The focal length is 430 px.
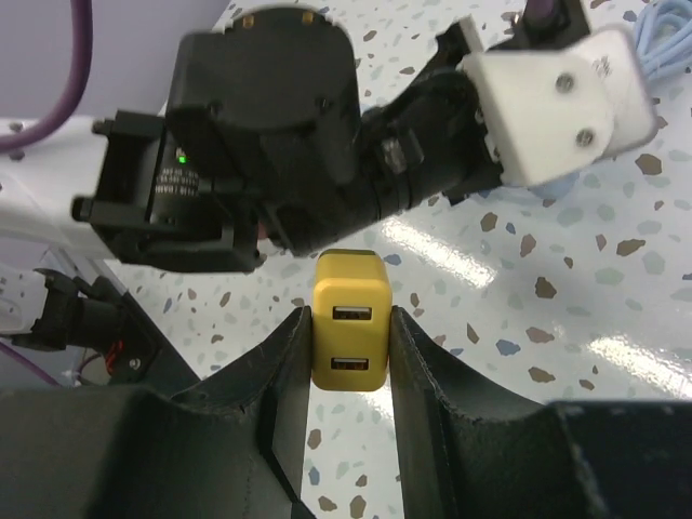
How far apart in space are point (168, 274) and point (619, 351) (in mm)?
525

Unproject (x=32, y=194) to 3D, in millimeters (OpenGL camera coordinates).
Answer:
(-147, 33, -191)

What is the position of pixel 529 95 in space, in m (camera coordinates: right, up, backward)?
(0.062, 0.060, -0.149)

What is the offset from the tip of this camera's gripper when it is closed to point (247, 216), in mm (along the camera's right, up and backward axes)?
(-50, 42, -56)

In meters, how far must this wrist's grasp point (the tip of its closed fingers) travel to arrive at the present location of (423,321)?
0.246

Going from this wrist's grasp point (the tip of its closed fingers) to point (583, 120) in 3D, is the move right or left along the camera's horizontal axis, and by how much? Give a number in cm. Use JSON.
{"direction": "right", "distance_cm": 7.9}

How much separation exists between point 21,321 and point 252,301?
24.1 centimetres

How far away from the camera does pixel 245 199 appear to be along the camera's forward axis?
0.628ft

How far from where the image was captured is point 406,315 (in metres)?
0.132

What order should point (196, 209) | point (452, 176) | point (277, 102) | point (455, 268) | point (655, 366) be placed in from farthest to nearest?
point (455, 268), point (655, 366), point (452, 176), point (196, 209), point (277, 102)

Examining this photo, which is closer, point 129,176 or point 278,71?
point 278,71

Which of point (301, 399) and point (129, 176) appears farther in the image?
point (129, 176)

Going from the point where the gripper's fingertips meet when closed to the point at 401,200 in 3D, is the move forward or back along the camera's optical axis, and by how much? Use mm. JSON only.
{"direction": "forward", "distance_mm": 70}

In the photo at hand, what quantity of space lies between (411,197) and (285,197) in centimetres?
7.1

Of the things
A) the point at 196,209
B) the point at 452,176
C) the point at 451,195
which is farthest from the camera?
the point at 451,195

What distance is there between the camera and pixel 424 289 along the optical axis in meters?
0.394

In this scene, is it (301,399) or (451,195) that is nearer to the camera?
(301,399)

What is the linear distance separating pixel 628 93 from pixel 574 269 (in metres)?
0.224

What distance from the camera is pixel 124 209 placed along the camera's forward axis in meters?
0.195

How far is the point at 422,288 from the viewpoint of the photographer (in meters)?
0.395

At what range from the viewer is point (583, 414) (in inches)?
1.29

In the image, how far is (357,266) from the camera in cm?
14.7

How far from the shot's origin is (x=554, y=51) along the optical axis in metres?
0.147

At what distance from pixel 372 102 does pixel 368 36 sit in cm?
10.5

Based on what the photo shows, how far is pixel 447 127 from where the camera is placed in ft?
0.670

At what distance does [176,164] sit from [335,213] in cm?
8.0

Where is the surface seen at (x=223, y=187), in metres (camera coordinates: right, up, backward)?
(-0.056, 0.033, -0.181)
